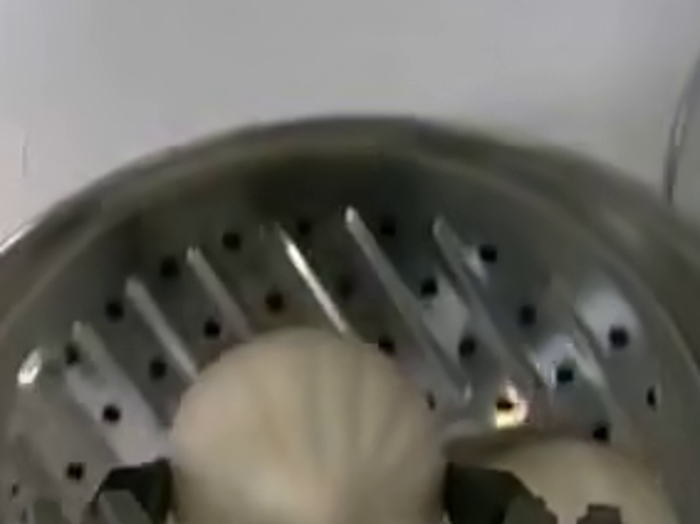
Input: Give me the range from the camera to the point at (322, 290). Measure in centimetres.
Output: Maybe 27.7 centimetres.
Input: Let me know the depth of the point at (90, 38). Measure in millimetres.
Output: Looks like 394 millimetres.
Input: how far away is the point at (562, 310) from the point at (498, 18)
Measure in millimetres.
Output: About 193 millimetres apart.
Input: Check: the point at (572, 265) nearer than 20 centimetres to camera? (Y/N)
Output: N
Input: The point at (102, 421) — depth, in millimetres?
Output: It's about 278 millimetres away.
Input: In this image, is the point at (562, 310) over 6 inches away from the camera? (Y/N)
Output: Y
